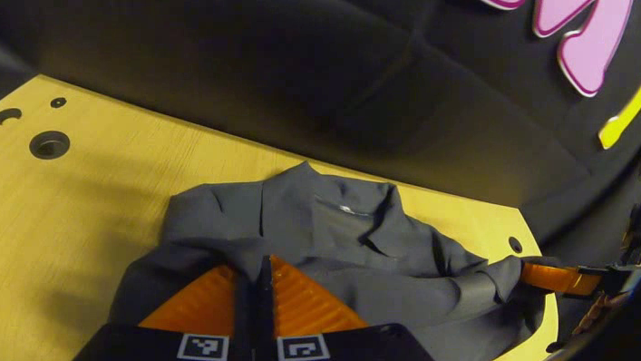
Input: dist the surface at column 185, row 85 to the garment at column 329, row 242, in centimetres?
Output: about 25.8 cm
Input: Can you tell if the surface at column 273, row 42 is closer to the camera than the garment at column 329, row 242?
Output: yes
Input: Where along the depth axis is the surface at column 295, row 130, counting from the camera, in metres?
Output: about 0.343 m
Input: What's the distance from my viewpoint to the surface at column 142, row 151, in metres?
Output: about 0.301 m
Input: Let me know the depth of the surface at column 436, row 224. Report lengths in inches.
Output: about 16.9 in
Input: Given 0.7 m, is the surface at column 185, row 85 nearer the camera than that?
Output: yes
